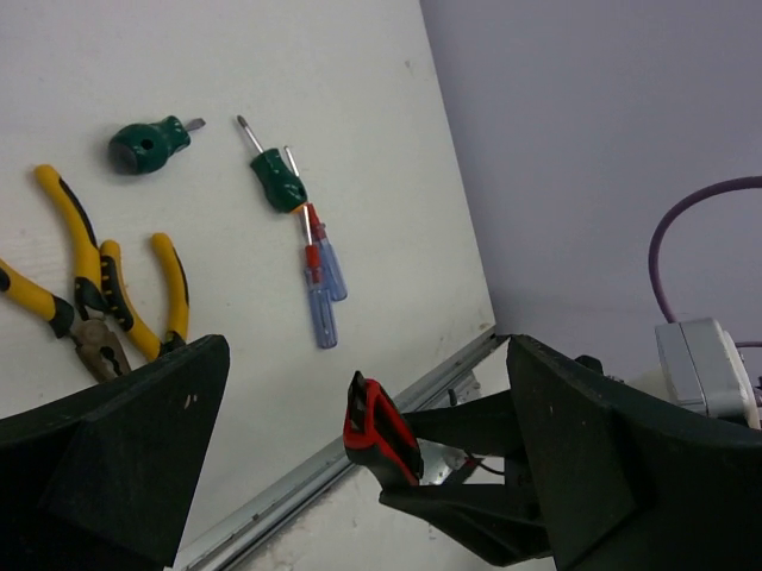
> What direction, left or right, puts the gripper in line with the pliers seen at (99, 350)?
left
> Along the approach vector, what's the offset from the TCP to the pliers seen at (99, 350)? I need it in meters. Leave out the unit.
0.071
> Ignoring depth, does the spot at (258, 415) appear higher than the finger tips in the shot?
Nope
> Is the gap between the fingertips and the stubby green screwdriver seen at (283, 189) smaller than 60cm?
Yep
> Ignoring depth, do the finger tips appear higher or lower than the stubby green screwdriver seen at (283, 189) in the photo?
Lower
